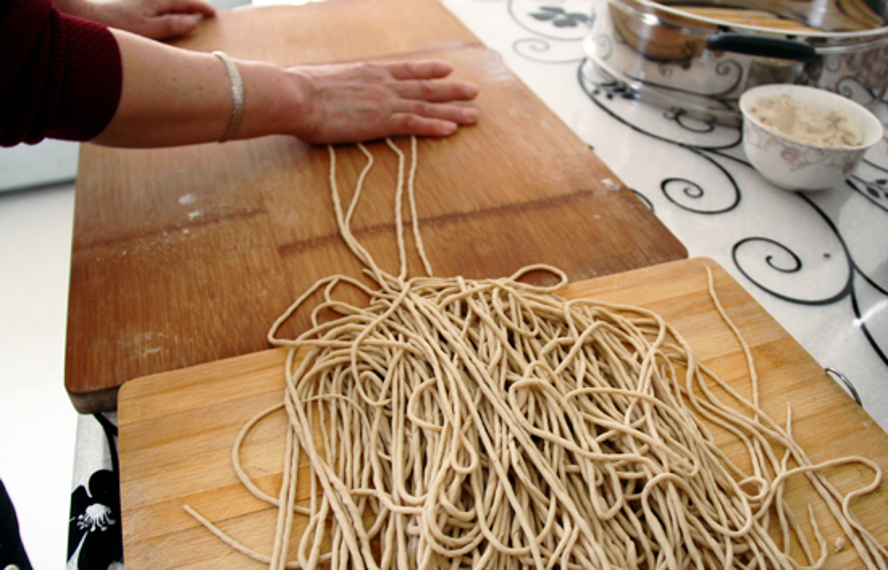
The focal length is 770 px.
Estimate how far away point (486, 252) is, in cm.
55.0
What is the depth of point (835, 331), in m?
0.552
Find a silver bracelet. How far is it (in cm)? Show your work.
Position in the image: (233, 96)
Endpoints: (226, 54), (233, 138)
Apparent span = sqrt((233 - 226)^2 + (138 - 54)^2) = 84 px
Physical span ≈ 6.3 cm
Depth = focal length * physical span / apparent span = 770 * 6.3 / 84 = 57.8 cm
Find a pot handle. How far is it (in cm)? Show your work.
Position in the image: (761, 47)
Endpoints: (706, 41), (816, 52)
Apparent span = sqrt((816 - 706)^2 + (52 - 41)^2) = 111 px
Physical span ≈ 9.1 cm
Depth = focal length * physical span / apparent span = 770 * 9.1 / 111 = 63.1 cm
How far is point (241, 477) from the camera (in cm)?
42.1
